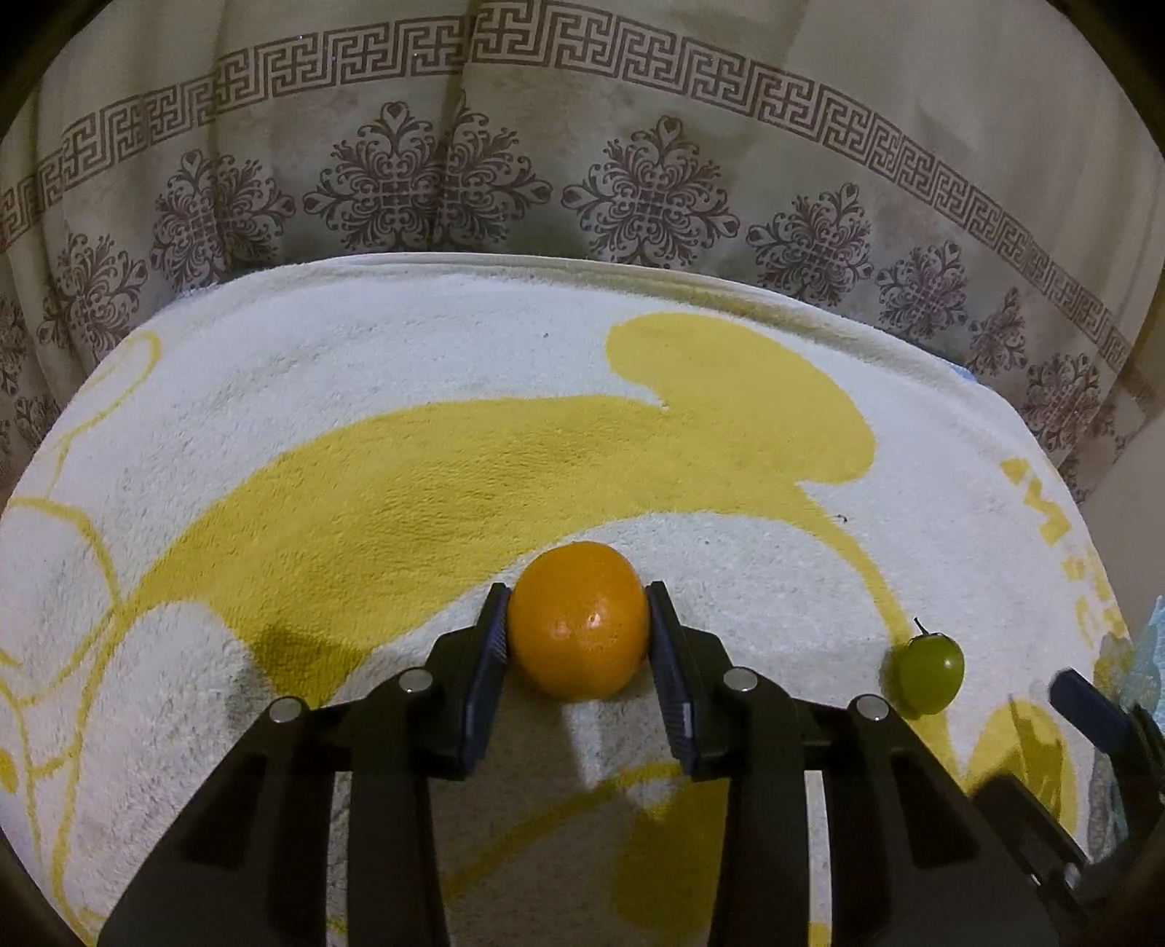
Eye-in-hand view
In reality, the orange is 35 mm wide.
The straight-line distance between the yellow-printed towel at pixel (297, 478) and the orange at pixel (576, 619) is 105 mm.
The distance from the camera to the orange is 99 mm.
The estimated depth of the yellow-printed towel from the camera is 130 mm.
